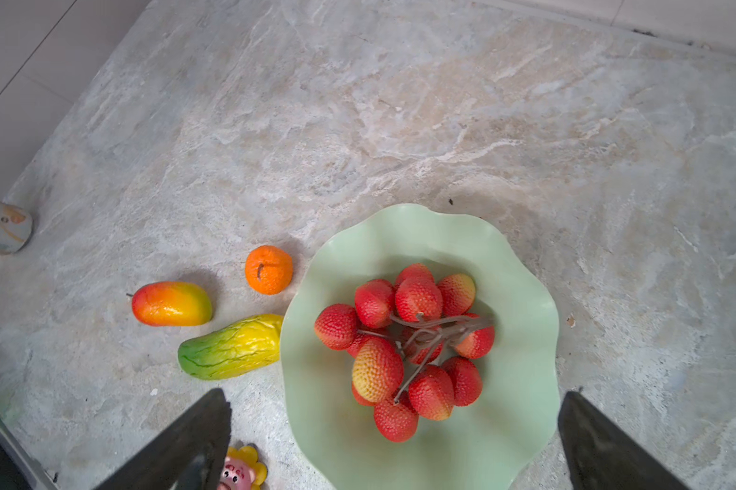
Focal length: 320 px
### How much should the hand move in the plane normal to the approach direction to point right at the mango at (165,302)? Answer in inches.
left 9.4 in, down 5.0 in

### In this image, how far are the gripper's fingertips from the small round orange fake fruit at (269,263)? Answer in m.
0.268 m

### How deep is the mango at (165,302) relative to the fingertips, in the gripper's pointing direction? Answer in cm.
20.5 cm

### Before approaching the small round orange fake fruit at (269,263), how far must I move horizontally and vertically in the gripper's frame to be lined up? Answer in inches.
left 5.0 in, down 3.6 in

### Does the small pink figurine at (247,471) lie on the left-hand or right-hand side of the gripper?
left

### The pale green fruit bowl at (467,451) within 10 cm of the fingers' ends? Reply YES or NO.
NO

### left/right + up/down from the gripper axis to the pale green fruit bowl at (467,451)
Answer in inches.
right 2.3 in, down 7.1 in

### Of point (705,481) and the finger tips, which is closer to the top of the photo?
the finger tips

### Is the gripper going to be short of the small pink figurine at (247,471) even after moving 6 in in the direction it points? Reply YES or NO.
NO

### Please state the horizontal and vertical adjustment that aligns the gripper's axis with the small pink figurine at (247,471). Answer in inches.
left 5.4 in, down 9.3 in

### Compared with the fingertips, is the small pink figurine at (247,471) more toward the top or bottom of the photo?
bottom

